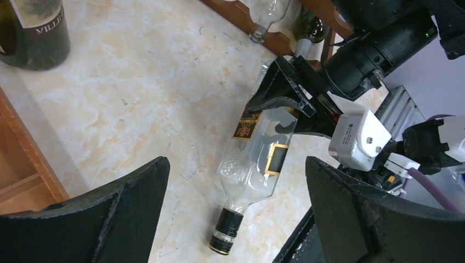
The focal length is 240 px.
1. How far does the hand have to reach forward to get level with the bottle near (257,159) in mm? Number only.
86
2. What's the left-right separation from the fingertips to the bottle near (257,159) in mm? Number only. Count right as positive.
27
